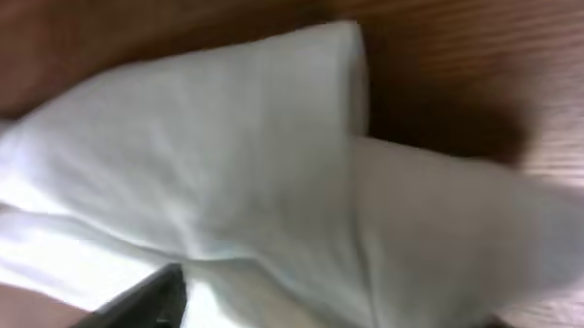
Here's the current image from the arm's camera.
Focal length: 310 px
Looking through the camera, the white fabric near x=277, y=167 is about 9.6 cm away.
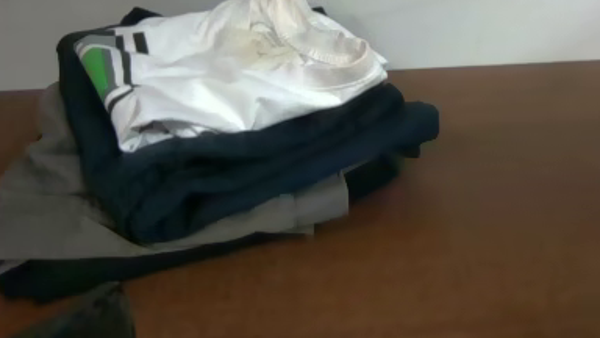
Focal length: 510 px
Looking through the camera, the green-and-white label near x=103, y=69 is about 42.1 cm away.
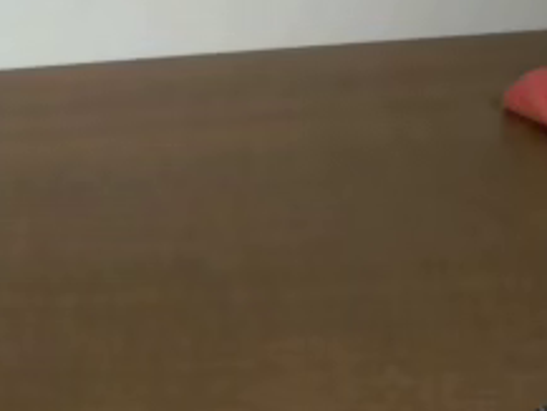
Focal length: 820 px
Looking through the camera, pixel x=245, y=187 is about 46.1 cm away.
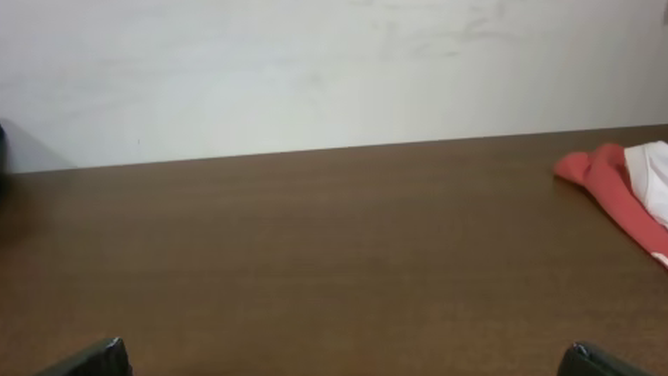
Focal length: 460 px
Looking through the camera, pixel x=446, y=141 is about 60.7 cm away.
